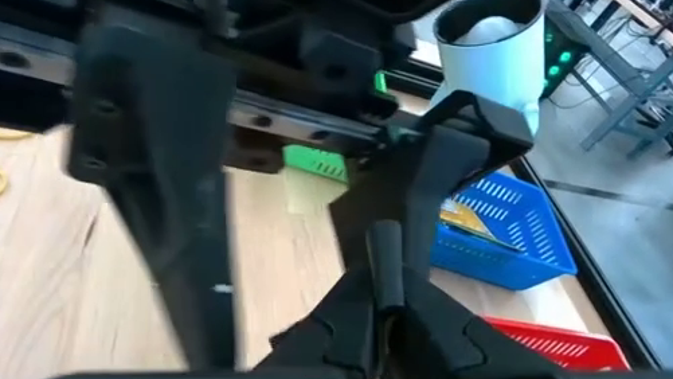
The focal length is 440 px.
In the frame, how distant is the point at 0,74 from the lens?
116mm

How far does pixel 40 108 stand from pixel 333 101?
8.4cm

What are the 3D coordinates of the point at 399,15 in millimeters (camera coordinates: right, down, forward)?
(19, -53, 134)

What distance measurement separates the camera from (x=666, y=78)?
107.33 inches

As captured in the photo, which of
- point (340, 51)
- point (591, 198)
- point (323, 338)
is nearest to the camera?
point (323, 338)

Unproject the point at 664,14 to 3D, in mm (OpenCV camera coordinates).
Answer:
(2158, -1153, 2869)

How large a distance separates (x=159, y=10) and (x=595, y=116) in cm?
398.6

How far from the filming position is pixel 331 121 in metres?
0.144

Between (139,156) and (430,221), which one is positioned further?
(430,221)

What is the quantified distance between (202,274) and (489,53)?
0.402 metres

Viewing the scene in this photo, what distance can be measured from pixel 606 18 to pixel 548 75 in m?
0.758

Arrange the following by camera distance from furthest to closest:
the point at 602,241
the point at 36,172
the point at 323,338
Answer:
the point at 602,241 → the point at 36,172 → the point at 323,338

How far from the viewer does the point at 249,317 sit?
11.58 inches

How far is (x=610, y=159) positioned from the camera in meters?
3.128

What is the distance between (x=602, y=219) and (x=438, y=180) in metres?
2.781

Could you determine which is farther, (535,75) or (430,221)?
(535,75)

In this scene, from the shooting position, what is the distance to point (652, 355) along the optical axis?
413mm

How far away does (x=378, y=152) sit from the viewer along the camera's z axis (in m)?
0.154

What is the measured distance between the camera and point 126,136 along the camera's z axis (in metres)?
0.106

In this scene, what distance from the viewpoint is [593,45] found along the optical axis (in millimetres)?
3072

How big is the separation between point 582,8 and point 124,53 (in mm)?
4163

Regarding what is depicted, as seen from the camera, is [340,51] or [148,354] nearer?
[340,51]

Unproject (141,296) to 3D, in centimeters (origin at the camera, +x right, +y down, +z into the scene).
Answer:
(-12.3, 6.8, 27.5)
